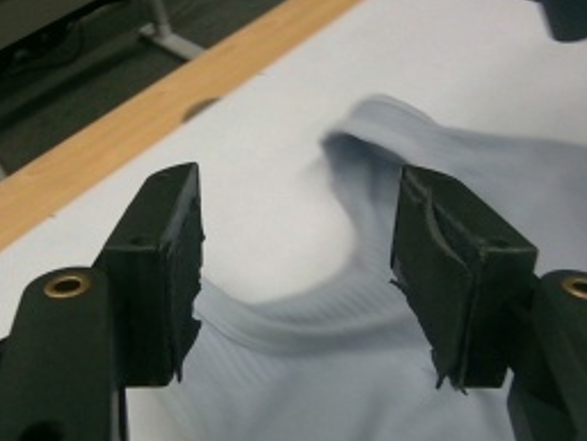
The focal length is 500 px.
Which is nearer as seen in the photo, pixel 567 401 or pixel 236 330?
pixel 567 401

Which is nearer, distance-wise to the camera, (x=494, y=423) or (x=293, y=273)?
(x=494, y=423)

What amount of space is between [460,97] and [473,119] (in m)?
0.03

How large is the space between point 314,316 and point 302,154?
125 millimetres

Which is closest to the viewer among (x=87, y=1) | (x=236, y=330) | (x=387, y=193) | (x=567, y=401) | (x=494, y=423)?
(x=567, y=401)

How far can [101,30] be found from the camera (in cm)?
193.4

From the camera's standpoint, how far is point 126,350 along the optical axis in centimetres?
8.0

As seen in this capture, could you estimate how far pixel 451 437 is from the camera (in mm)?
214

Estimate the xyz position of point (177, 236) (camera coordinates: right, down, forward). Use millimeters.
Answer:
(-21, 3, 86)

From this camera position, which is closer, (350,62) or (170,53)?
(350,62)

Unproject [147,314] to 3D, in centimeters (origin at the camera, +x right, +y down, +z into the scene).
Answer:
(-2.4, 1.5, 8.0)

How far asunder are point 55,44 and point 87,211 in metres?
1.90

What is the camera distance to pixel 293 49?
42.8 centimetres

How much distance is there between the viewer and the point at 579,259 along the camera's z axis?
26.4 centimetres

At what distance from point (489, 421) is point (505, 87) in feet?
0.78

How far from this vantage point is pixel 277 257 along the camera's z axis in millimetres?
286

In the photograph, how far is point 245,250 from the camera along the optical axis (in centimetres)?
29.2

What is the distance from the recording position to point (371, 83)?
38.3cm

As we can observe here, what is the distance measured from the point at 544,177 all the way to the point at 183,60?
5.202 ft

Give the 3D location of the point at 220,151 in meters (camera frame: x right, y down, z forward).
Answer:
(-0.053, -0.049, 0.352)

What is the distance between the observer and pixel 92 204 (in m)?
0.33

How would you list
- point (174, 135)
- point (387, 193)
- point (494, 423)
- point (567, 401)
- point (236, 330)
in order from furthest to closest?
point (174, 135), point (387, 193), point (236, 330), point (494, 423), point (567, 401)
